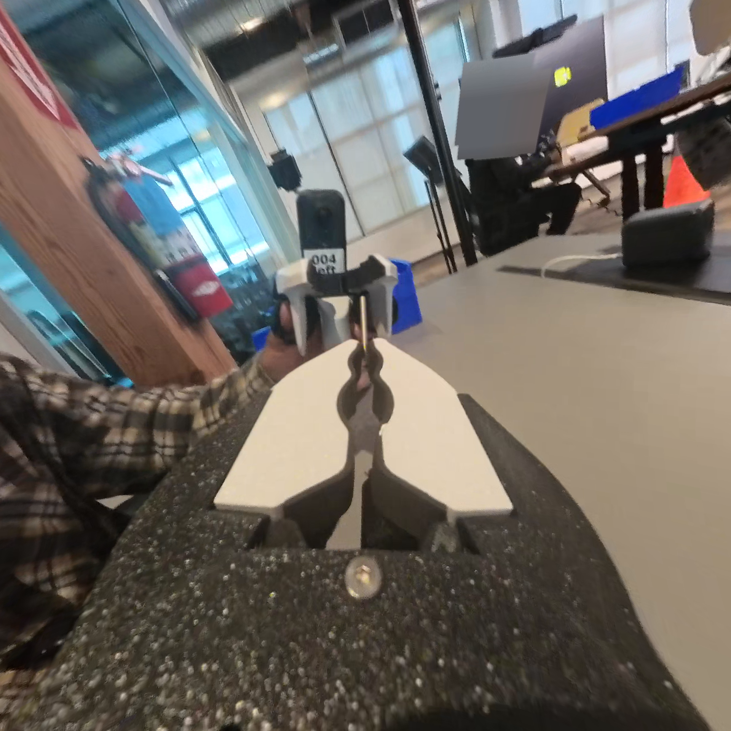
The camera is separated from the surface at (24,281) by 3.55 m.
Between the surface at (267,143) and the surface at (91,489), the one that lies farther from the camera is the surface at (267,143).
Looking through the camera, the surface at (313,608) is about 0.05 m away.
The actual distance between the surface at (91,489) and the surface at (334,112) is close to 5.55 m.
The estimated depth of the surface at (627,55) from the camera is 4.47 m.
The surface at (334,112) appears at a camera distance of 4.41 m.
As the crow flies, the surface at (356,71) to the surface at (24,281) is 4.99 m.
